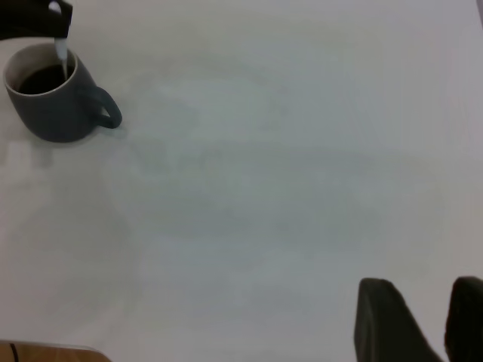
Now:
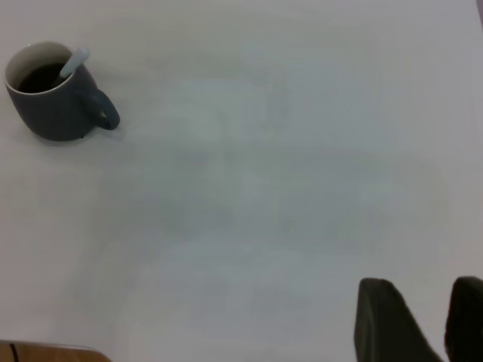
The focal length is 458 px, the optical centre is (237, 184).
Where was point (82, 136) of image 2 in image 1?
[82, 137]
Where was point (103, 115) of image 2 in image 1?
[105, 114]
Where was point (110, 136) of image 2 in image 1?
[112, 135]
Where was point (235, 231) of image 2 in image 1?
[235, 231]
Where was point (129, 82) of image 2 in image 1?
[129, 83]
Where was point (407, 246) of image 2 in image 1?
[406, 246]
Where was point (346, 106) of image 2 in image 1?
[345, 107]
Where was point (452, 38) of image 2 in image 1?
[451, 39]
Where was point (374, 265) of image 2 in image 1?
[374, 265]
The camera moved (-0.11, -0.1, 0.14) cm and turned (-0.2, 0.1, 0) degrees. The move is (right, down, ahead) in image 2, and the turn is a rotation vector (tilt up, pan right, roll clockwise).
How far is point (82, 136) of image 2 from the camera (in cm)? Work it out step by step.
Match in image 1: (82, 137)
Lens distortion: small
Without the rotation = (82, 137) rotated by (0.2, -0.1, 0) degrees = (81, 135)
Shift in x = 81 − 82 = -1 px, too small to triangulate
Estimated depth ≈ 57.9 cm
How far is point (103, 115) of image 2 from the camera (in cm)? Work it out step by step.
Match in image 1: (105, 114)
Lens distortion: small
Without the rotation = (105, 114) rotated by (0.2, -0.1, 0) degrees = (104, 112)
Shift in y = 112 − 115 = -3 px, too small to triangulate
Estimated depth ≈ 55.5 cm
